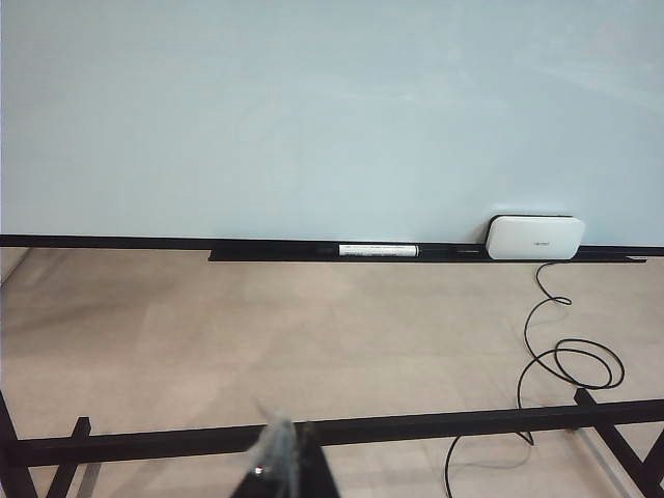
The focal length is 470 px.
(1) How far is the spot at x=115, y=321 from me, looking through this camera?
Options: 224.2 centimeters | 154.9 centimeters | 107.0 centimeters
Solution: 154.9 centimeters
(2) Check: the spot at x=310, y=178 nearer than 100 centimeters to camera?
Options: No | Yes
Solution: Yes
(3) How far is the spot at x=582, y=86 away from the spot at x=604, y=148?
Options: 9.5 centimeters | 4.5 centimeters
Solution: 9.5 centimeters
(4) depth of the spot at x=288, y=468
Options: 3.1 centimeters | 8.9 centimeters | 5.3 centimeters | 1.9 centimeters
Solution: 8.9 centimeters
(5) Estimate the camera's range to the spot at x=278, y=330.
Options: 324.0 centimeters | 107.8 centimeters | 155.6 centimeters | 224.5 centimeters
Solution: 155.6 centimeters
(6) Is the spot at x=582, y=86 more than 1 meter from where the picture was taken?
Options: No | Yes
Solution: No
